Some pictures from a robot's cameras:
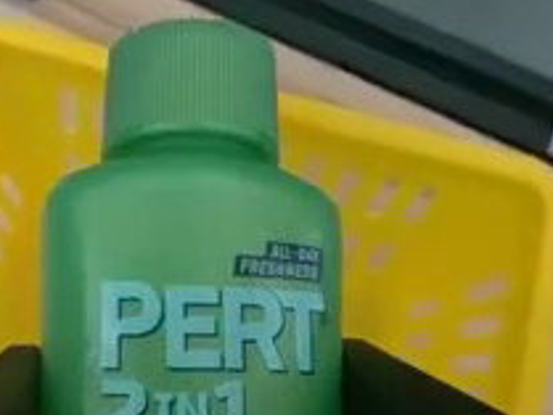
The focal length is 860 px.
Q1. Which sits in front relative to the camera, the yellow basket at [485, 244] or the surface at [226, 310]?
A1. The surface at [226, 310].

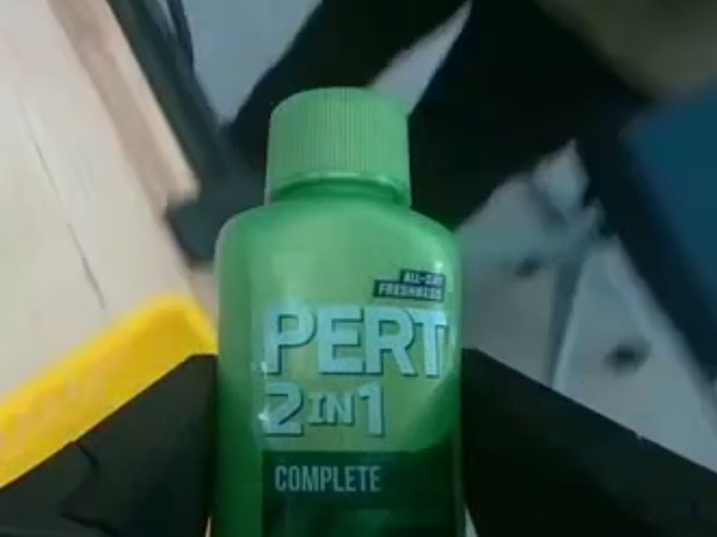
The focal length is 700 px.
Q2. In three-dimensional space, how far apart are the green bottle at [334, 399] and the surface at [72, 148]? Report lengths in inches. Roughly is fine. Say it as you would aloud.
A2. Eight inches.

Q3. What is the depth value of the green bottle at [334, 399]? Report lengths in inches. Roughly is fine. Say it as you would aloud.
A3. Three inches.

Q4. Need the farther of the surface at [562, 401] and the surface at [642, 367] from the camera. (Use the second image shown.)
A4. The surface at [642, 367].

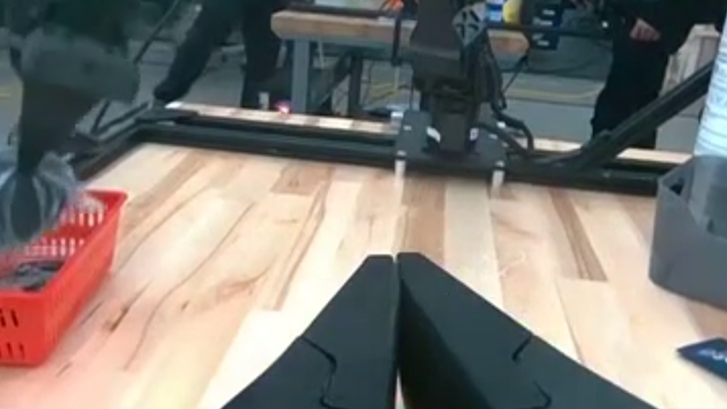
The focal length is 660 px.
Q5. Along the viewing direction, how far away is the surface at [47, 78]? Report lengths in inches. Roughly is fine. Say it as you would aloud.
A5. Twelve inches.

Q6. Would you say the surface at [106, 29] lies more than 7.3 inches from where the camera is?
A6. Yes.

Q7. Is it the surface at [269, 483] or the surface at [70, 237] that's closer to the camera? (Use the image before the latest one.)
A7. The surface at [269, 483].

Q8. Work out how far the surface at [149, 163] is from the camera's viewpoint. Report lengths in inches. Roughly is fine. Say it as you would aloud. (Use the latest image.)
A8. Twenty-eight inches.

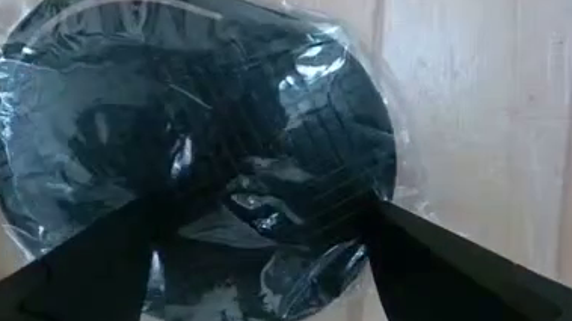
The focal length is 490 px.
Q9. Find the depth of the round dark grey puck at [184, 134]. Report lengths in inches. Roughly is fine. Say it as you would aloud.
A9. Four inches.

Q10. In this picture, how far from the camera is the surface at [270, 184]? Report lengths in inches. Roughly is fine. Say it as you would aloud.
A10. Four inches.

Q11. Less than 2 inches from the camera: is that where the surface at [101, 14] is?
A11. No.

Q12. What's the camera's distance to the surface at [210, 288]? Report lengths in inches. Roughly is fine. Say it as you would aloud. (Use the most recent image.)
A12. Four inches.

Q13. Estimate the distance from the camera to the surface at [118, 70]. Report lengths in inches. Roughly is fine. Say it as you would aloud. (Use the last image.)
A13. Four inches.

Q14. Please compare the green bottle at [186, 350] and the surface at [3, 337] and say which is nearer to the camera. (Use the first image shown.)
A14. The green bottle at [186, 350].

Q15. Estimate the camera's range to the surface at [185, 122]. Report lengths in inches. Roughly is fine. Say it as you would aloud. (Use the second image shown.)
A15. Eleven inches.

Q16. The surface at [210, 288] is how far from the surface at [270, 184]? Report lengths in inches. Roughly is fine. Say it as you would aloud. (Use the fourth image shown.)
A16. One inch.

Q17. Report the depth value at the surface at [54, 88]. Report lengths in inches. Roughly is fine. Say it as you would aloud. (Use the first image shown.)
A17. Seven inches.

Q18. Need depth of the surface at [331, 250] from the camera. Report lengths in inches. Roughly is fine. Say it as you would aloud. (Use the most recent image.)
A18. Four inches.

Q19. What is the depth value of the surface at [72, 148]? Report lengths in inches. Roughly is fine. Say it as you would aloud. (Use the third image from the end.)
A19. Ten inches.

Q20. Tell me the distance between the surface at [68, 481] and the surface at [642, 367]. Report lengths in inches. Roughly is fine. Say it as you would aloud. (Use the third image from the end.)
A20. Fifty-eight inches.

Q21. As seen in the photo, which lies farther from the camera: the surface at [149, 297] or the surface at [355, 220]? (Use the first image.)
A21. The surface at [355, 220].

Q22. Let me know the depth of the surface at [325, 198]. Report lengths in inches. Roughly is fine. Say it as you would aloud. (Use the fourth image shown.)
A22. Four inches.

